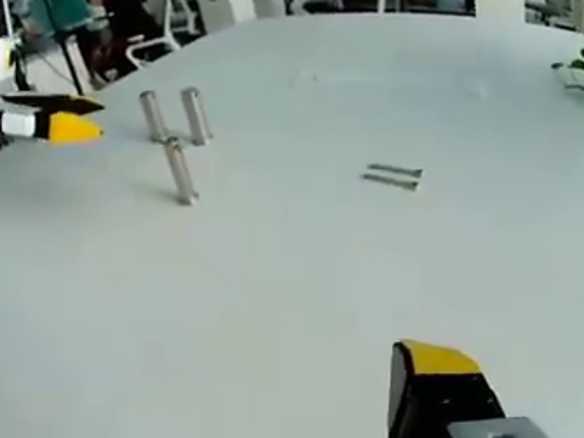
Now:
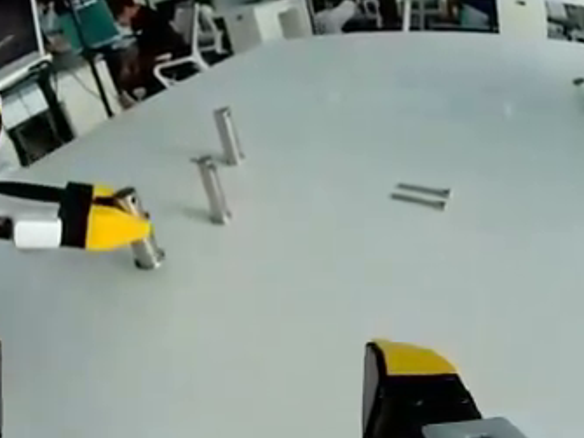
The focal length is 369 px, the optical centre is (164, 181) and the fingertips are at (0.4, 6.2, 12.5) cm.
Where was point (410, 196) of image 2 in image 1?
[381, 176]
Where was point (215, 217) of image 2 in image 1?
[182, 198]
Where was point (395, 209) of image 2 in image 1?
[366, 190]
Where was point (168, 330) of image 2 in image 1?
[136, 314]
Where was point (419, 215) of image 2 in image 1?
[390, 196]
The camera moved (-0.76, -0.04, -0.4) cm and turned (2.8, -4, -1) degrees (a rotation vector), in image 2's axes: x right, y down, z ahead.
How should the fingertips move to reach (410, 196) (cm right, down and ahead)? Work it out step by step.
Match in image 1: (381, 176)
Lens distortion: too large to triangulate
Depth ≈ 27.0 cm
Right of the camera ≈ 21.5 cm
Down from the camera ≈ 1.3 cm
Offset = (right, down, depth) - fingertips = (21.5, 1.3, 27.0) - (0.4, 6.2, 12.5) = (21.1, -4.9, 14.5) cm
Is that point where the fingertips would close? no
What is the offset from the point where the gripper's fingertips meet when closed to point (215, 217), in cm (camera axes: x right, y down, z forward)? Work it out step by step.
Match in image 1: (182, 198)
Lens distortion: small
Without the rotation = (182, 198) rotated by (-2.8, 4, 1) degrees = (208, 217)
Disparity in x = 208 - 215 = -7 px, too small to triangulate
Depth ≈ 33.3 cm
Right of the camera = (x - centre x) × depth / focal length = (215 - 164) × 33.3 / 369 = 4.6 cm
Down from the camera = (y - centre y) × depth / focal length = (217 - 181) × 33.3 / 369 = 3.2 cm
Offset = (right, down, depth) - fingertips = (4.6, 3.2, 33.3) - (0.4, 6.2, 12.5) = (4.2, -3.0, 20.8) cm
Is that point where the fingertips would close? no
